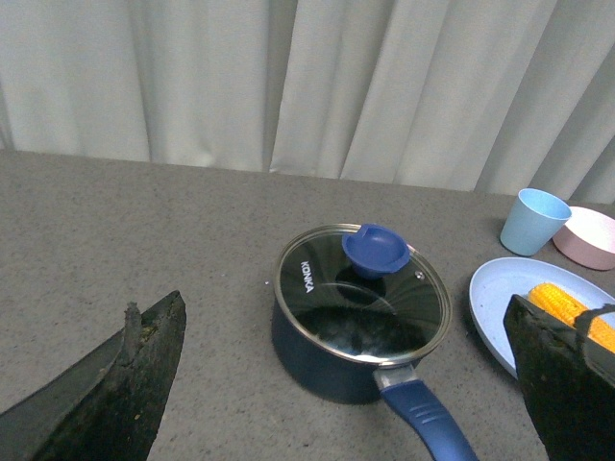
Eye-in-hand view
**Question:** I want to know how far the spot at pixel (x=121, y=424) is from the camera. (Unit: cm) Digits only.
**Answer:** 7.2

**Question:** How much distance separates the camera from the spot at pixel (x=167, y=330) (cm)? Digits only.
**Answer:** 8.6

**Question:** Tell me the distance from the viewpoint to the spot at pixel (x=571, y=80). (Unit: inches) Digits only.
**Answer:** 23.6

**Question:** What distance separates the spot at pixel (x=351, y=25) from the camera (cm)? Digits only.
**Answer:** 53.1

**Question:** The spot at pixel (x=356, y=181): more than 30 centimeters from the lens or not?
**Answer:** yep

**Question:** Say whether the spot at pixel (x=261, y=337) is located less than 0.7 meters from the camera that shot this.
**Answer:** yep

